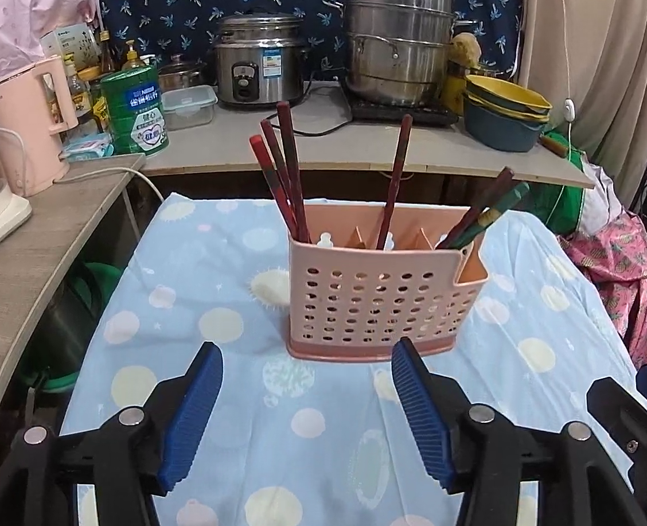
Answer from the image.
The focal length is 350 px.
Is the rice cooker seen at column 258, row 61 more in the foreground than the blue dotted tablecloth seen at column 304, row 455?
No
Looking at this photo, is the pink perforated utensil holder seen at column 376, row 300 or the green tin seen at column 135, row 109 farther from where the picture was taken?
The green tin
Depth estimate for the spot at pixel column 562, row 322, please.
~39.3 cm
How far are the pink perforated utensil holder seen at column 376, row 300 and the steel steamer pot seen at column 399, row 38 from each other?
~66.0 cm
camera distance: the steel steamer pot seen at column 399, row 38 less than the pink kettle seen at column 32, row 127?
No
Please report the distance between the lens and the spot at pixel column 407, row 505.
~24.1 cm
